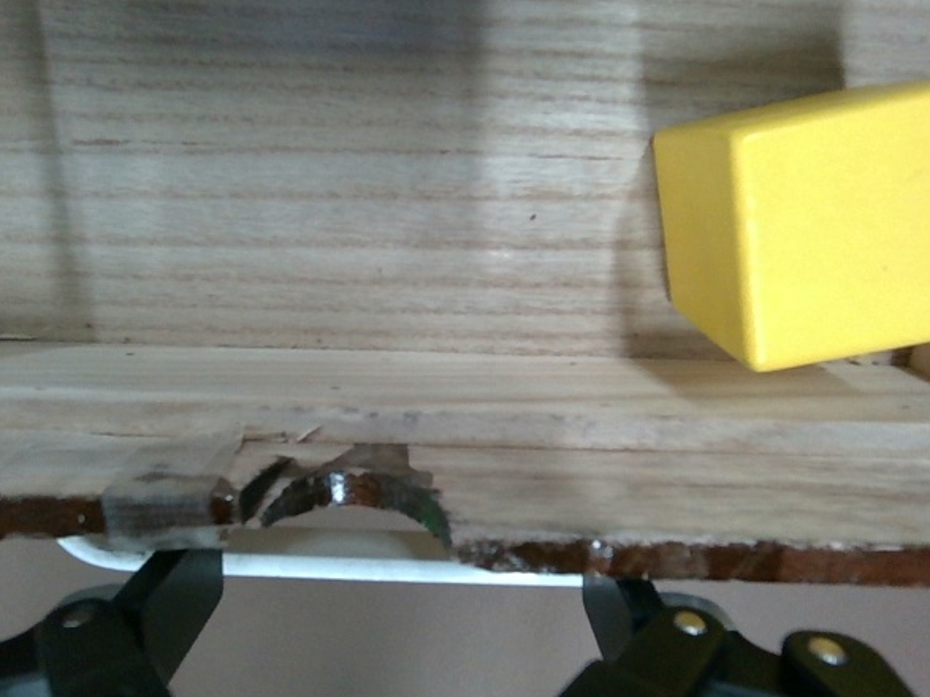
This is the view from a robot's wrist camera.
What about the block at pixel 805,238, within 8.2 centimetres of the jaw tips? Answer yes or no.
No
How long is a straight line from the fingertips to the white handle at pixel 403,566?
0.7 centimetres
